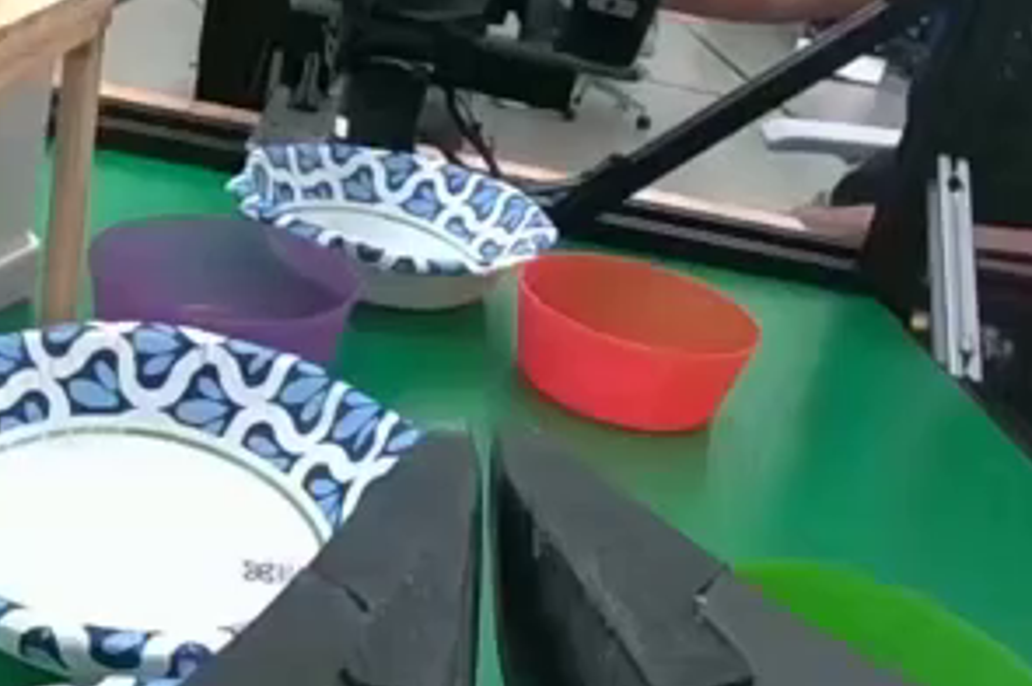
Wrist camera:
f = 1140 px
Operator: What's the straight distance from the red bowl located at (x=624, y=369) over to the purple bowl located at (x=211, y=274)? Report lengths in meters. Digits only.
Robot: 0.197
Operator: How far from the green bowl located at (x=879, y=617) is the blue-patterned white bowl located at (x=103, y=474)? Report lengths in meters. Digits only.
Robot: 0.258
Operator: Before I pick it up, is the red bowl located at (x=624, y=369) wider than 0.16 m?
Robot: no
